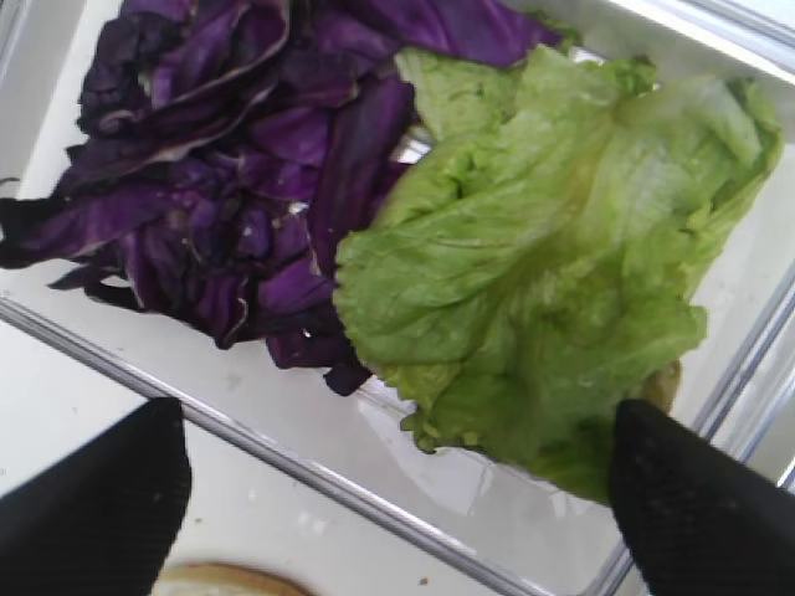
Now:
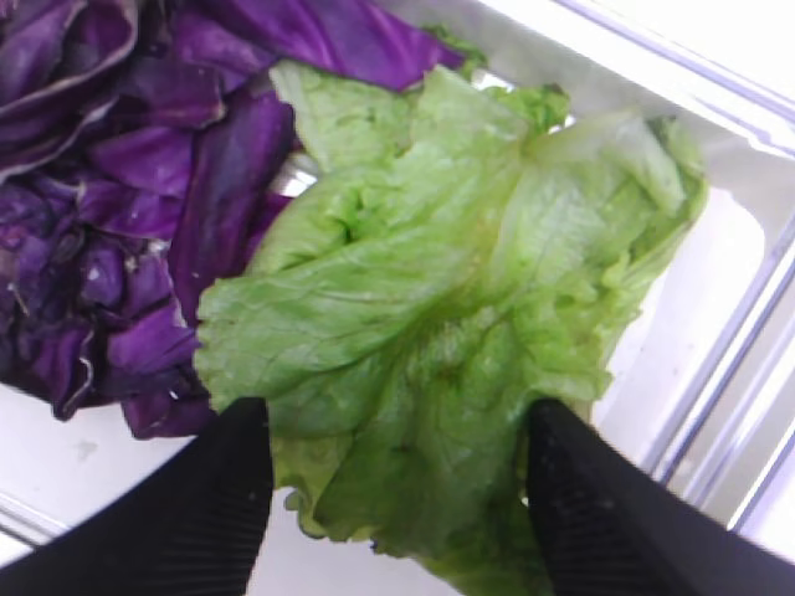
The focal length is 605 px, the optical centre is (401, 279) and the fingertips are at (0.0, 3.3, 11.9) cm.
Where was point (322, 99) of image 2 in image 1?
[437, 78]
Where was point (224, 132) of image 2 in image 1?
[356, 109]
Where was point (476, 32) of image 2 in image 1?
[572, 14]
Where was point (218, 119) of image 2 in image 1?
[352, 99]
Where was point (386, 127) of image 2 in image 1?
[493, 99]
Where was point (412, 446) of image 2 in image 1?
[513, 373]
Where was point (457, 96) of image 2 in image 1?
[556, 69]
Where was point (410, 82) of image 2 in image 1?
[514, 60]
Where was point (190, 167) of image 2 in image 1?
[327, 140]
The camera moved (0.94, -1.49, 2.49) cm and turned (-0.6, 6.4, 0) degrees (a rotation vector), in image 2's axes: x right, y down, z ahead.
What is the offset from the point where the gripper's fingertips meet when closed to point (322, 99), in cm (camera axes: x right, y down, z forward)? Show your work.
Same point in image 1: (437, 78)
Lens distortion: small
Corrected for the turn = (437, 78) rotated by (0.6, -6.4, 0) degrees = (369, 71)
Parallax in x = 369 − 322 = 47 px
Pixels from centre = 369 − 401 = -32 px
Depth = (focal length × move right − pixels from centre × move ahead) / parallax = (605 × 0.94 − (-32) × 2.49) / 47 = (568.7 − (-79.68)) / 47 = 648.38 / 47 = 13.8 cm
Right of the camera = (x − centre x) × depth / focal length = (322 − 401) × 13.8 / 605 = -1.8 cm
Down from the camera = (y − centre y) × depth / focal length = (99 − 279) × 13.8 / 605 = -4.1 cm
From the fingertips = (right, down, depth) − fingertips = (-1.8, -4.1, 13.8) − (0.0, 3.3, 11.9) = (-1.8, -7.4, 1.9) cm
Between the fingers? no
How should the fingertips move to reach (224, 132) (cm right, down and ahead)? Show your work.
Same point in image 1: (356, 109)
Lens distortion: small
Corrected for the turn = (356, 109) rotated by (0.6, -6.4, 0) degrees = (287, 100)
Parallax in x = 287 − 224 = 63 px
Pixels from centre = 287 − 401 = -114 px
Depth = (focal length × move right − pixels from centre × move ahead) / parallax = (605 × 0.94 − (-114) × 2.49) / 63 = (568.7 − (-283.86)) / 63 = 852.56 / 63 = 13.5 cm
Right of the camera = (x − centre x) × depth / focal length = (224 − 401) × 13.5 / 605 = -3.9 cm
Down from the camera = (y − centre y) × depth / focal length = (132 − 279) × 13.5 / 605 = -3.3 cm
From the fingertips = (right, down, depth) − fingertips = (-3.9, -3.3, 13.5) − (0.0, 3.3, 11.9) = (-3.9, -6.6, 1.6) cm
Between the fingers? no
